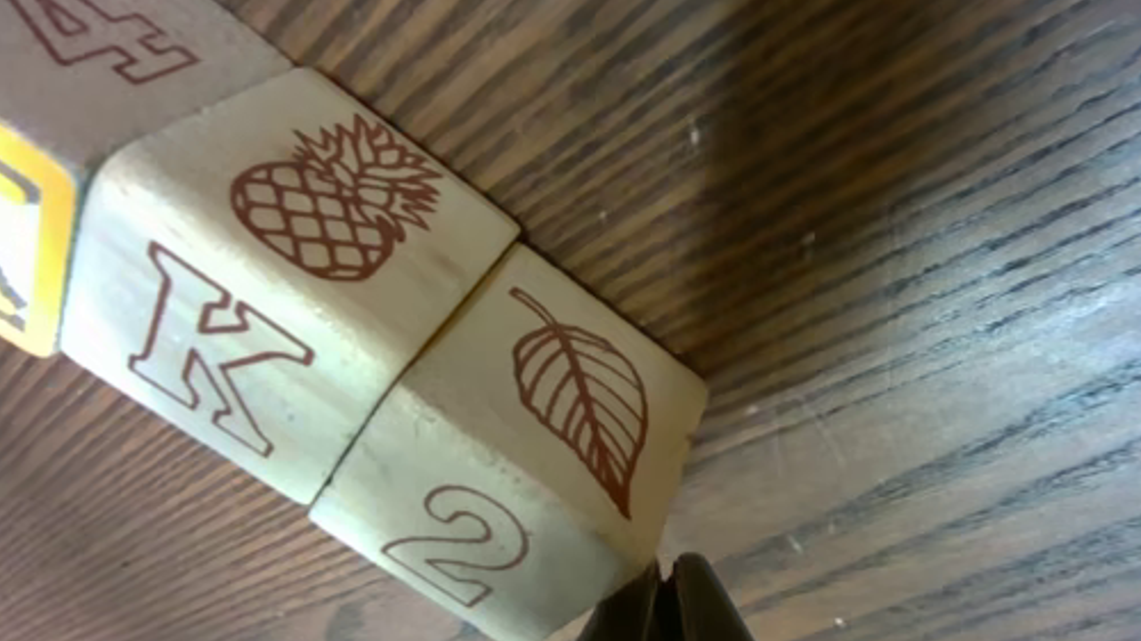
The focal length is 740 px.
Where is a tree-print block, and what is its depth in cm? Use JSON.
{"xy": [498, 493], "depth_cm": 7.2}
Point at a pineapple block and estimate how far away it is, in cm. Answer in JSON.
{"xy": [286, 242], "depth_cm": 6.8}
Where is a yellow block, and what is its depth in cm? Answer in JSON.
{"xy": [7, 190], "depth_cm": 6.4}
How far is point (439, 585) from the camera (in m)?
0.080
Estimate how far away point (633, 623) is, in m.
0.072
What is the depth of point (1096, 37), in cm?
6.3
